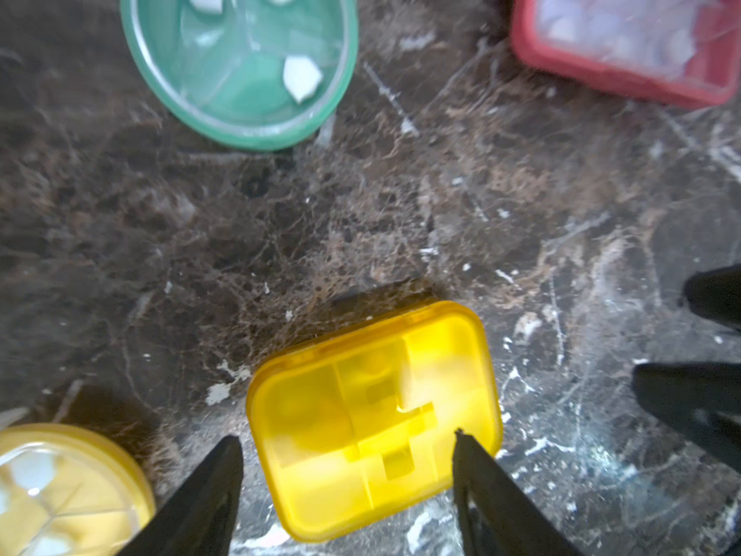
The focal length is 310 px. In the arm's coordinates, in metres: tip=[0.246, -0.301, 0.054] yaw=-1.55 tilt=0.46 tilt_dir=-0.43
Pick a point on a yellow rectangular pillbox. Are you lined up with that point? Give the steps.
Yellow rectangular pillbox: at (373, 418)
Going straight down, the gripper lands at: (332, 416)
Gap right in the picture ~ 0.016 m
Gap up in the picture ~ -0.001 m
Picture right, in the arm's axes = (cos(yaw), sin(yaw)) = (cos(-1.55), sin(-1.55)) = (0.021, -1.000)
Picture up, in the arm's axes = (-sin(yaw), cos(yaw)) = (1.000, 0.021)
Move = gap right * picture right + gap up * picture up = 0.016 * (0.021, -1.000) + (-0.001) * (1.000, 0.021) = (-0.001, -0.016) m
New position = tip + move = (0.246, -0.301) + (-0.001, -0.016) = (0.245, -0.317) m
Distance to move = sqrt((-0.001)**2 + (-0.016)**2) = 0.016 m
Lined up (within 0.02 m)? 0.016 < 0.02, so yes
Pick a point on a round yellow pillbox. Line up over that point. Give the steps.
Round yellow pillbox: at (26, 492)
Going straight down, the gripper lands at: (332, 416)
Gap right in the picture ~ -0.108 m
Gap up in the picture ~ -0.022 m
Picture right, in the arm's axes = (cos(yaw), sin(yaw)) = (cos(-1.55), sin(-1.55)) = (0.021, -1.000)
Picture up, in the arm's axes = (-sin(yaw), cos(yaw)) = (1.000, 0.021)
Move = gap right * picture right + gap up * picture up = -0.108 * (0.021, -1.000) + (-0.022) * (1.000, 0.021) = (-0.024, 0.108) m
New position = tip + move = (0.246, -0.301) + (-0.024, 0.108) = (0.222, -0.193) m
Distance to move = sqrt((-0.024)**2 + 0.108**2) = 0.111 m
Lined up already (within 0.02 m)? 0.111 >= 0.02, so no
